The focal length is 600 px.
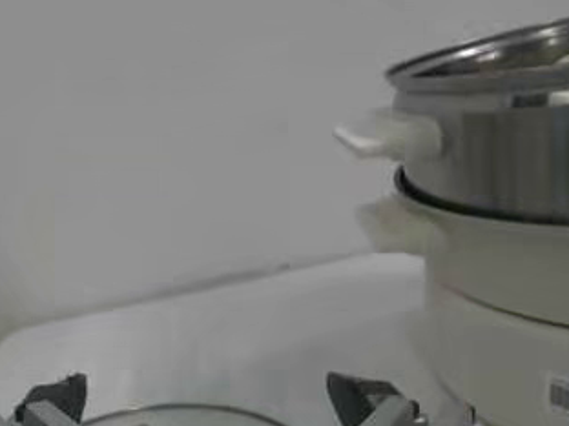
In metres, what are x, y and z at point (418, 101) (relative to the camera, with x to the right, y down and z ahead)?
(0.073, -0.062, 0.358)

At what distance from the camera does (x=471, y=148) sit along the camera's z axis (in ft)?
1.08

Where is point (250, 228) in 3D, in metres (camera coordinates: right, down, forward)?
(-0.041, 0.018, 0.701)

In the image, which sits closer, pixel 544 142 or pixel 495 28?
pixel 544 142

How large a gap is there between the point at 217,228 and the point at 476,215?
0.40 metres

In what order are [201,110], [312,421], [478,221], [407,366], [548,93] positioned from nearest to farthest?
[548,93]
[478,221]
[312,421]
[407,366]
[201,110]

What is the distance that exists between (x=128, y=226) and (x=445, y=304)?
0.40m

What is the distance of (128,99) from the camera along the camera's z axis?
642 millimetres

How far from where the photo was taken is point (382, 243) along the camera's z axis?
394mm

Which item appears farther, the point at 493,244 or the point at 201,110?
the point at 201,110

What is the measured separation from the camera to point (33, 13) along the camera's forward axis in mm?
604

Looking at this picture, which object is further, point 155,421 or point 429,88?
point 155,421

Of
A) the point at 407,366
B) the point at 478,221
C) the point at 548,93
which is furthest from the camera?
the point at 407,366

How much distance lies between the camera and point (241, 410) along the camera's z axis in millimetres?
441

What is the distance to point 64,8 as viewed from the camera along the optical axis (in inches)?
23.95

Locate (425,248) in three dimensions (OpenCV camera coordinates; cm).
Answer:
(8.1, 2.2, 37.5)

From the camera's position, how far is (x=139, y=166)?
66.3 centimetres

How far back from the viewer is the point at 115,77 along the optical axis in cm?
63.4

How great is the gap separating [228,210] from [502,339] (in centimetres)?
39.2

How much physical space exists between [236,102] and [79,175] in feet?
0.64

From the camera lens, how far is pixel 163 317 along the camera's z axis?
2.100 feet

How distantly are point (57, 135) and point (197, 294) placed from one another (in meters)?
0.24

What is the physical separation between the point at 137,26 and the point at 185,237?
0.24 m
